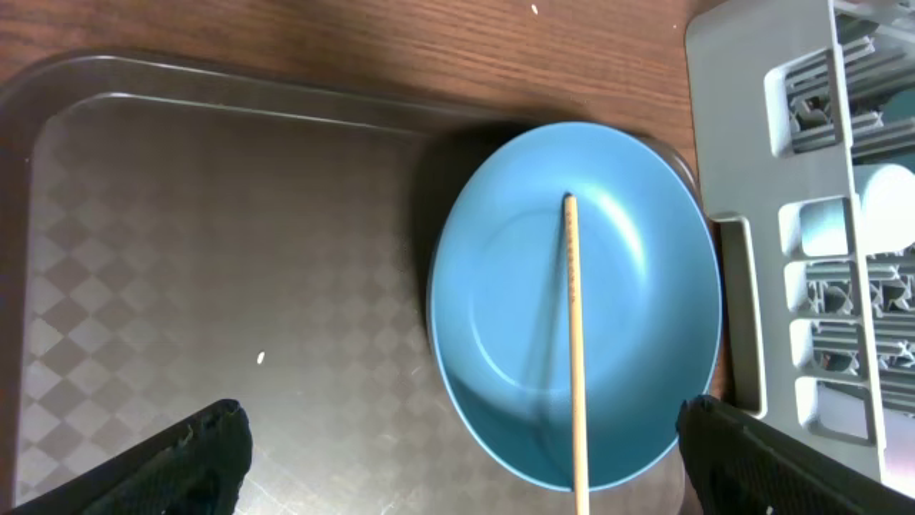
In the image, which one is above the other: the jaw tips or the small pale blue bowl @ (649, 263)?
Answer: The small pale blue bowl @ (649, 263) appears above the jaw tips in the image.
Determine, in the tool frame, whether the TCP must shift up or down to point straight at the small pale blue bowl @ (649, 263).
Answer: Shift down.
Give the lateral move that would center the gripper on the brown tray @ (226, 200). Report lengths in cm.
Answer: Should be 11.5 cm to the left.
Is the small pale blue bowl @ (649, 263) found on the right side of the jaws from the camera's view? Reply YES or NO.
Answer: YES
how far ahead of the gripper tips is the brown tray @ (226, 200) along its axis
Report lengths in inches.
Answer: It's 5.8 in.
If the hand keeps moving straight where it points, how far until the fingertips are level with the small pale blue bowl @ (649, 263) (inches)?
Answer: 8.5 in along the approach axis.
